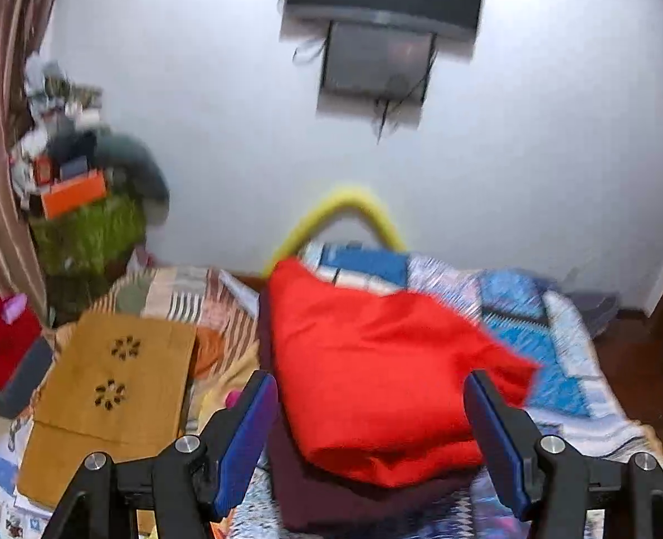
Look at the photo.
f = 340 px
Looking through the camera, the spot at pixel [364, 69] is about 111.2 centimeters away.
The vector from the red garment near [381, 375] to the spot at pixel [144, 48] has a length of 163.6 centimeters.
The spot at pixel [396, 316] has a depth from the camera of 38.2 centimeters.
Of the two, the red garment near [381, 375] and the spot at pixel [586, 102], the one nearest the camera is the red garment near [381, 375].
The spot at pixel [259, 73] has a depth from the camera of 120.0 centimeters.
